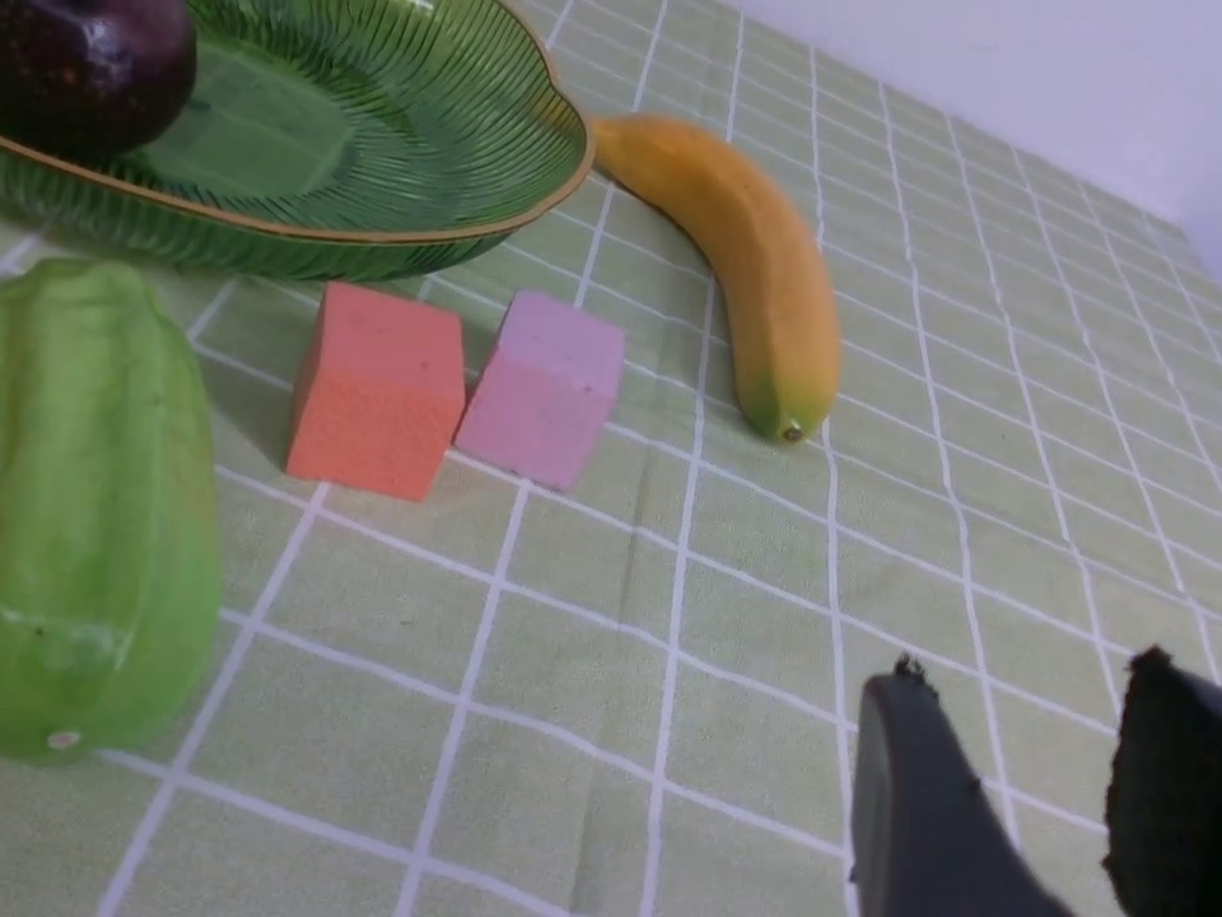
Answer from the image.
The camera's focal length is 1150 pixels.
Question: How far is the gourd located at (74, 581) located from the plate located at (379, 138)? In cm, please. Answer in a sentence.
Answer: The distance from the gourd located at (74, 581) to the plate located at (379, 138) is 26.8cm.

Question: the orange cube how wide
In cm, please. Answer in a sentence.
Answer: To fit around the orange cube, the fingers should spread 3.9cm.

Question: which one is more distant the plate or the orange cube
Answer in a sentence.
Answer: Of the plate and the orange cube, the one farther from the camera is the plate.

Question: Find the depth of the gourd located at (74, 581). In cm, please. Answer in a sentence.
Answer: The range from the camera to the gourd located at (74, 581) is 18.9cm.

